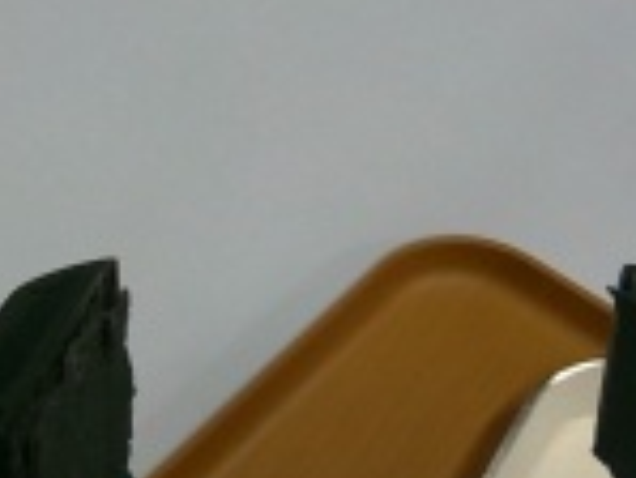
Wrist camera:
The camera is separated from the spot at pixel (339, 189) by thirty-two centimetres.
In the real scene, the spot at pixel (339, 189) and the spot at pixel (518, 151) are separated by seven centimetres, point to point.
Between the spot at pixel (49, 138) and the spot at pixel (326, 360), the one more in the foreground is the spot at pixel (326, 360).
